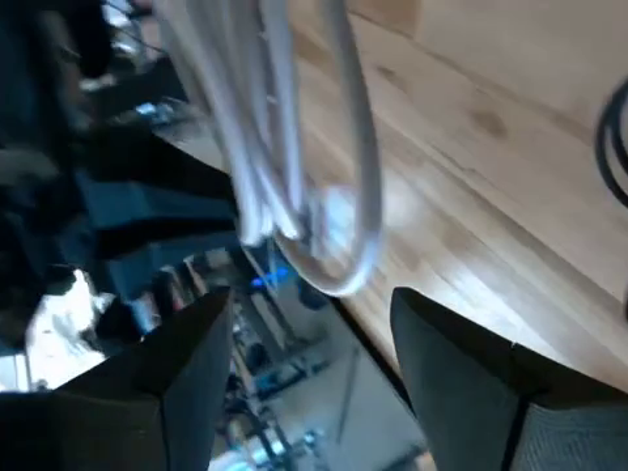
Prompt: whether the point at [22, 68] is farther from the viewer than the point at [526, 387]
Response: yes

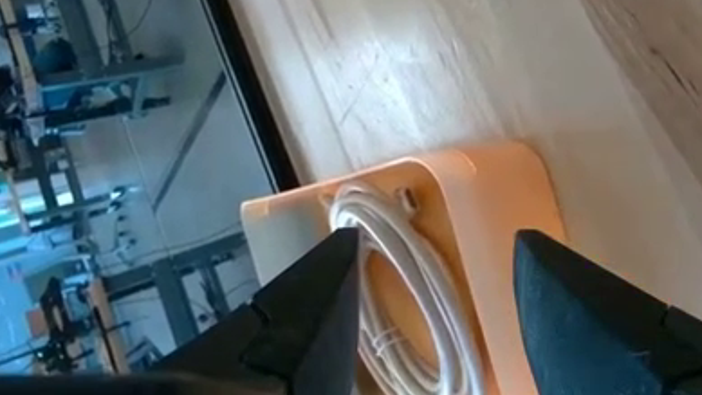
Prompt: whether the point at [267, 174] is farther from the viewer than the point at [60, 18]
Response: no

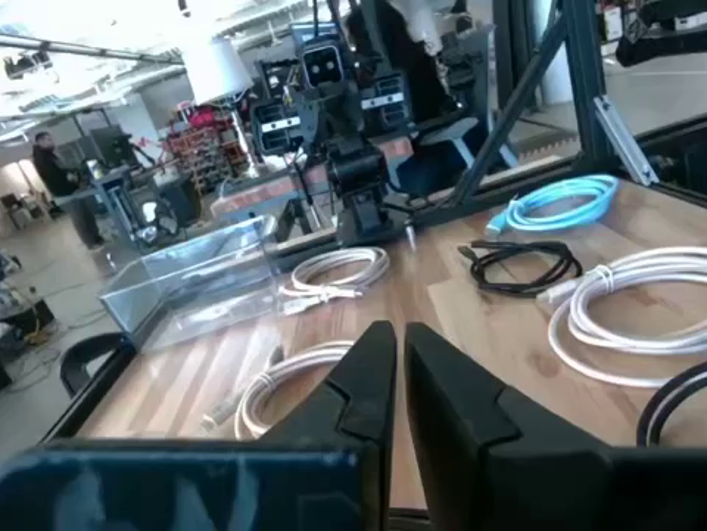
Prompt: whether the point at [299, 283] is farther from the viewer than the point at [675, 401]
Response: yes

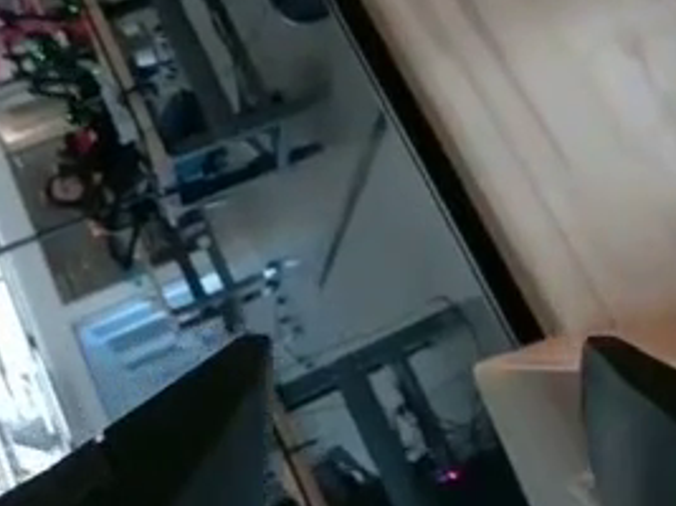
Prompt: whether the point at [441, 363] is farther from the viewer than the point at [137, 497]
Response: yes

